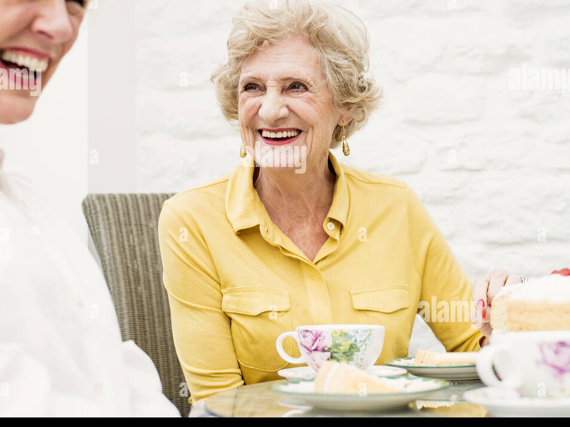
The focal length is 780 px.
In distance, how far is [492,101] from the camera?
2.39 meters

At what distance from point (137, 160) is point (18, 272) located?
1.91m

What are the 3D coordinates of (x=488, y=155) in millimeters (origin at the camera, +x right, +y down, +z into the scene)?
(623, -177, 2399)

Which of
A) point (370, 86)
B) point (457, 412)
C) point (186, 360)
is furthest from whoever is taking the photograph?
point (370, 86)

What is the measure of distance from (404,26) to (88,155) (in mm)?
1064

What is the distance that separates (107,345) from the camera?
836mm

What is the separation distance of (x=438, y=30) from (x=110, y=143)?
109cm

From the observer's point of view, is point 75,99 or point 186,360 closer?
point 186,360

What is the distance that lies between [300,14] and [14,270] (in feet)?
3.96

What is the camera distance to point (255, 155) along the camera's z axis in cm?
179

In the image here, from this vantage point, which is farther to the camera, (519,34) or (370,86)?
(519,34)

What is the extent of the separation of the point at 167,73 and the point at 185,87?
0.25 feet

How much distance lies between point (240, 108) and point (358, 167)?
0.74m

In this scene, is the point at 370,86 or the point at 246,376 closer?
the point at 246,376

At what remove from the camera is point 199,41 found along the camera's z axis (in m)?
2.57

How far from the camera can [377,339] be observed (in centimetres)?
112

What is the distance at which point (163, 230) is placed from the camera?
5.53 ft

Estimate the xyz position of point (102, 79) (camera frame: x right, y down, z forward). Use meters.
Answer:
(-0.57, -0.42, 2.45)

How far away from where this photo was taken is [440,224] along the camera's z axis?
2434 millimetres

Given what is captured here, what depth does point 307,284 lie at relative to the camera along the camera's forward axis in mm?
1662

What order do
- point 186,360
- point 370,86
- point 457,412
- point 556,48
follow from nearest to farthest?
1. point 457,412
2. point 186,360
3. point 370,86
4. point 556,48

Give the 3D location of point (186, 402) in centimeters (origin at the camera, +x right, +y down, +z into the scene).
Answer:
(-27, 52, 215)

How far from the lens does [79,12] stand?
0.85 meters
